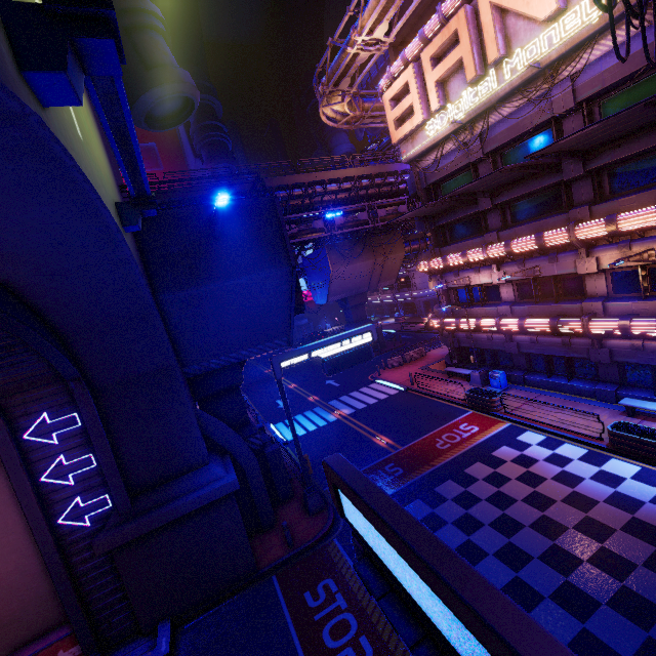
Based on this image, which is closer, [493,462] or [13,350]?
[13,350]

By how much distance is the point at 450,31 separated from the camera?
17422mm

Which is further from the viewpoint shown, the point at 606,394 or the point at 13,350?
the point at 606,394

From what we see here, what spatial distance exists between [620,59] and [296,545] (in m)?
17.7

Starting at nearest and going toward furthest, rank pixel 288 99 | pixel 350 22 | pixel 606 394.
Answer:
pixel 606 394 < pixel 288 99 < pixel 350 22

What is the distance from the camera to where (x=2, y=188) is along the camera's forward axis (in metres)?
4.19

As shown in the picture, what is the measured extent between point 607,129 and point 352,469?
1610cm

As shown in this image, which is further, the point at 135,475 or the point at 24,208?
the point at 135,475

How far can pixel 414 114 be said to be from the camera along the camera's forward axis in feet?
69.3

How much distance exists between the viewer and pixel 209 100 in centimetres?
5731

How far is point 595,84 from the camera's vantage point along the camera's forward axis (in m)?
14.2

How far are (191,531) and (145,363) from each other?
19.7 ft

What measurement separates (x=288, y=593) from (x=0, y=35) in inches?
567

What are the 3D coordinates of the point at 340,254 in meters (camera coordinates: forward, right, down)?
(32.72, 1.28, -7.31)

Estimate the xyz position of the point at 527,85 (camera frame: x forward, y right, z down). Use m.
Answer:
(16.16, 9.82, -11.94)

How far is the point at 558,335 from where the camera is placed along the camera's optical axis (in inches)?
742

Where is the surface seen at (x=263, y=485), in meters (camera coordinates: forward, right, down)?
(14.38, -2.81, 6.90)

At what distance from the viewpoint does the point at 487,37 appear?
15.9 meters

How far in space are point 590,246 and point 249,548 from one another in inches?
803

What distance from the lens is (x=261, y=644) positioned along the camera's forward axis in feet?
32.3

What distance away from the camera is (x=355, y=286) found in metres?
39.1

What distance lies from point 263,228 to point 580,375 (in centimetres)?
1934

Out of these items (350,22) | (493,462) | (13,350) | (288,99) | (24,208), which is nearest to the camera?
(24,208)
